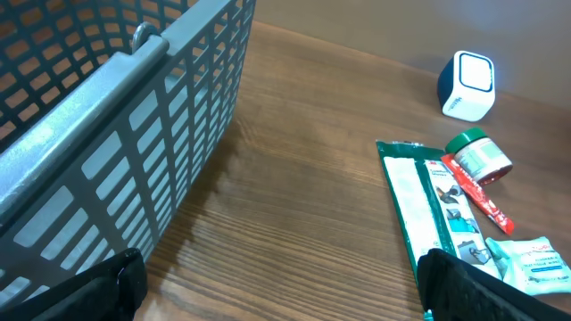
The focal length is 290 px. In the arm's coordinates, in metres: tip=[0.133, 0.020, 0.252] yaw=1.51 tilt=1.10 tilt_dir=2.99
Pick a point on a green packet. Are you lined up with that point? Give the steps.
Green packet: pixel (419, 205)
Going straight down, the gripper lands: below the picture
Gap right in the picture ≈ 0.256 m
Gap up in the picture ≈ 0.180 m
Picture right, in the arm's axes = (cos(yaw), sin(yaw)) = (cos(1.51), sin(1.51)) = (0.061, 0.998)
Picture up, in the arm's axes = (-sin(yaw), cos(yaw)) = (-0.998, 0.061)
Move = gap right × picture right + gap up × picture up = 0.256 × (0.061, 0.998) + 0.180 × (-0.998, 0.061) = (-0.164, 0.266) m
Target = tip + move = (0.133, 0.020) + (-0.164, 0.266) = (-0.031, 0.286) m
Distance to move = √((-0.164)² + 0.266²) = 0.312 m
Lined up (within 0.02 m)? 0.312 ≥ 0.02, so no
